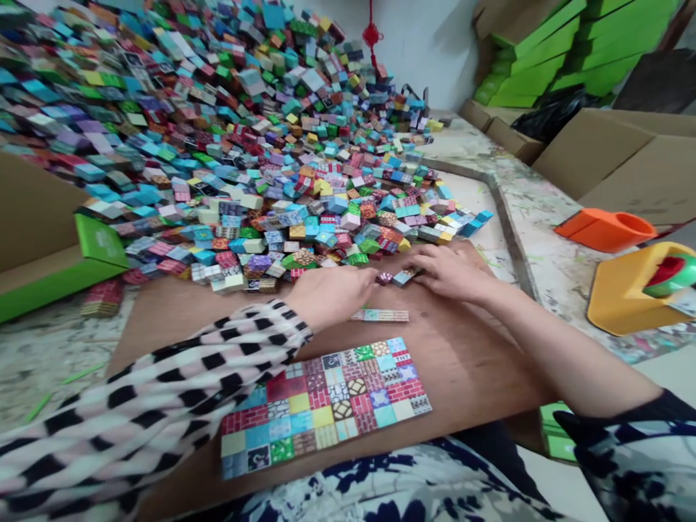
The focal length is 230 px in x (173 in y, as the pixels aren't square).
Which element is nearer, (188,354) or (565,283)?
(188,354)

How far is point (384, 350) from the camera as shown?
275 millimetres

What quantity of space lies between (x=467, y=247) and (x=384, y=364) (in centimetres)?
31.0

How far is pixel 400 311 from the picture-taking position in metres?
0.308

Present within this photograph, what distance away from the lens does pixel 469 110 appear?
2.895ft

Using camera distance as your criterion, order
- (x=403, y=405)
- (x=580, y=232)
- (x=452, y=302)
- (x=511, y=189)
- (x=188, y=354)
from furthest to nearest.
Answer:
(x=511, y=189)
(x=580, y=232)
(x=452, y=302)
(x=403, y=405)
(x=188, y=354)

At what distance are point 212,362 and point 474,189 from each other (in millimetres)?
648

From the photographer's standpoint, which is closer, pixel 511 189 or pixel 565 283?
pixel 565 283

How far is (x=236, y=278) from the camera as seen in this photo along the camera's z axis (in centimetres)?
32.6

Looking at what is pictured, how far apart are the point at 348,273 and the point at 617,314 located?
1.312ft

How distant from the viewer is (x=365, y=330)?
1.027 ft

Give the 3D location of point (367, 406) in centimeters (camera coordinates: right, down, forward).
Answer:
(2.1, 20.4, 23.9)

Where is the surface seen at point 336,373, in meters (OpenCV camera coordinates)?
(-0.012, 0.168, 0.262)

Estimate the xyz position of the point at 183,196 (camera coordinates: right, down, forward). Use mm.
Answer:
(-274, -145, 438)

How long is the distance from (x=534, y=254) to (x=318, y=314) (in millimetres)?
443

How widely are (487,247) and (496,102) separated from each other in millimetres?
914

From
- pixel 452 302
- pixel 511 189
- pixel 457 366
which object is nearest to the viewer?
pixel 457 366

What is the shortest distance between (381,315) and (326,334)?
8.1cm

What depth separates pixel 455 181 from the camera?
56.9 cm

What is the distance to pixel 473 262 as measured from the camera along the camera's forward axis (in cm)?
38.6

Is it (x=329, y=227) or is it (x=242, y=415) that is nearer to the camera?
(x=242, y=415)

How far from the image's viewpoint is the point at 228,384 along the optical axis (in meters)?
0.183

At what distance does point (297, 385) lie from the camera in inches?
10.06
